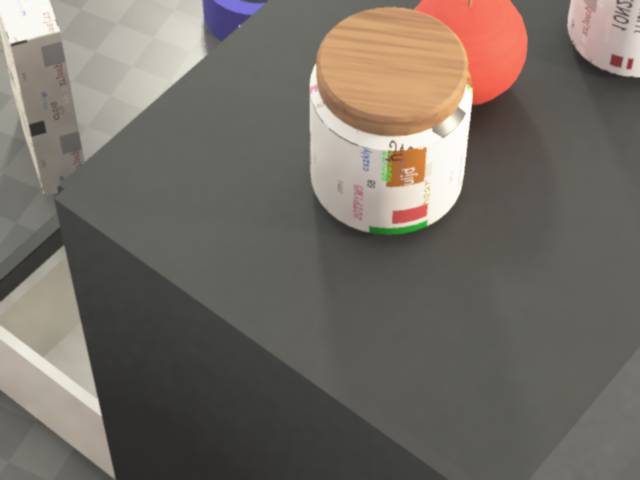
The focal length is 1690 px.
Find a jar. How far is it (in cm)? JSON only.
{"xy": [389, 120], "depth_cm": 83.0}
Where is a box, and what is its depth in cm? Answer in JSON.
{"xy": [41, 89], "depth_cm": 130.1}
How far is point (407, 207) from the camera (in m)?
0.884
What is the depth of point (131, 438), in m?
1.111
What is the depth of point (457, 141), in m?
0.865
